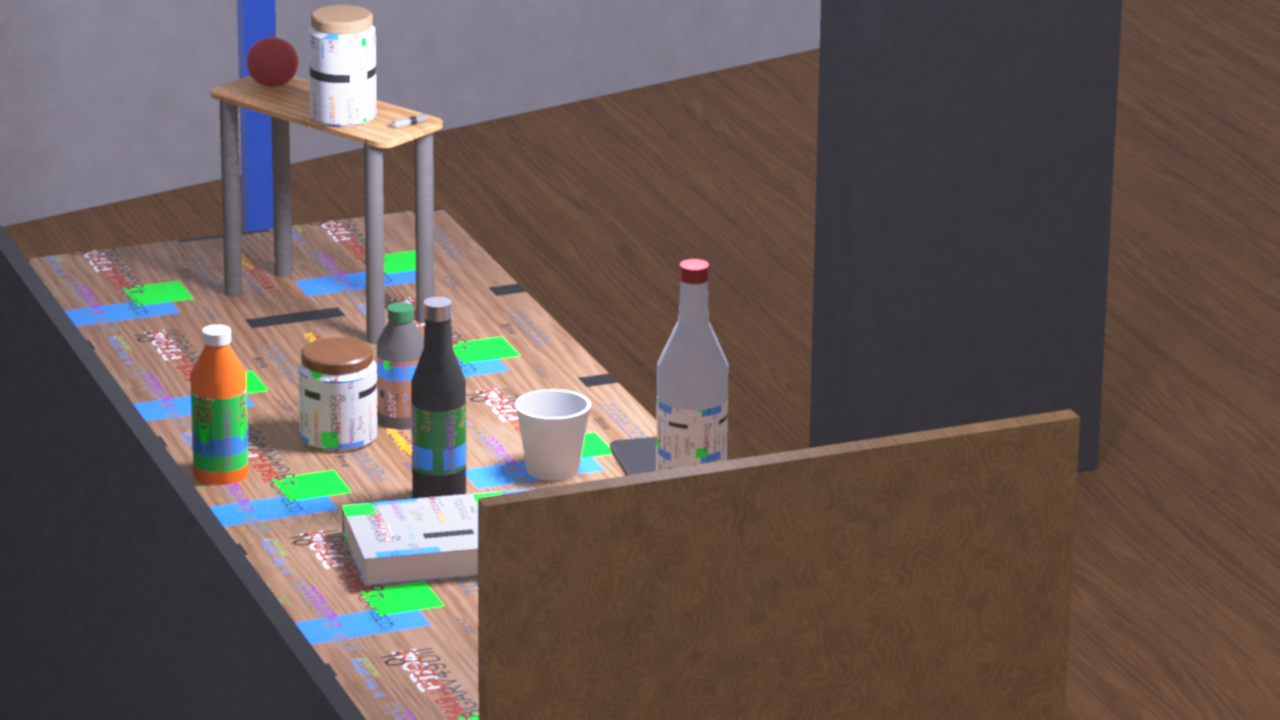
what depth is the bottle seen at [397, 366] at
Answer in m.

Close to 5.01 m.

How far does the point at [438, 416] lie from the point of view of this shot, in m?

4.80 m or so.

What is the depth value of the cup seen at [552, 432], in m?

It's roughly 4.88 m from the lens.

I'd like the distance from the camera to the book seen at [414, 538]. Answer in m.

That's 4.69 m.

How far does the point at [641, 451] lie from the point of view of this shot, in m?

Its depth is about 4.97 m.

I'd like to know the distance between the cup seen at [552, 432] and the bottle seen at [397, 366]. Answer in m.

Straight line: 0.23 m.

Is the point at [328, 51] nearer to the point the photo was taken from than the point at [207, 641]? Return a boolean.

False

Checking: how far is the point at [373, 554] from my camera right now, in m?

Its depth is about 4.65 m.

